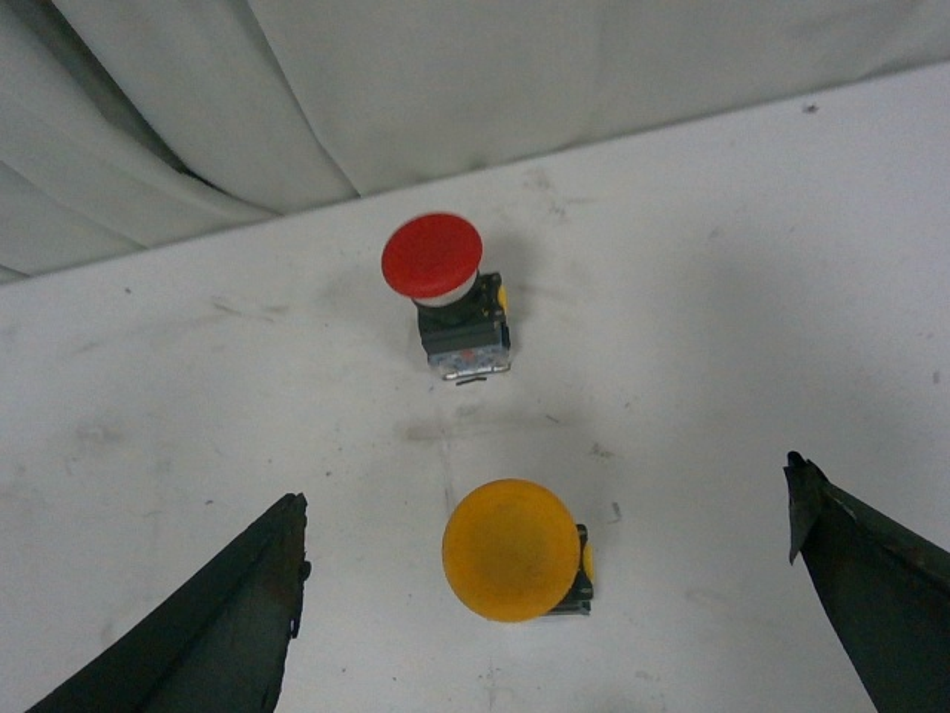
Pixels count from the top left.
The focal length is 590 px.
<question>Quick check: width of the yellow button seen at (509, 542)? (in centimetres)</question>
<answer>3.8 cm</answer>
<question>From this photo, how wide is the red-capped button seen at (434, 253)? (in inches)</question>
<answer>1.5 in</answer>
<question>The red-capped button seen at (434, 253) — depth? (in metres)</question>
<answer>0.217 m</answer>
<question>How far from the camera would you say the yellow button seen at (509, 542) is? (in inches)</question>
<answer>6.3 in</answer>
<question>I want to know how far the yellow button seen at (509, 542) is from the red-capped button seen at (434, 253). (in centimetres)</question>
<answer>10.8 cm</answer>
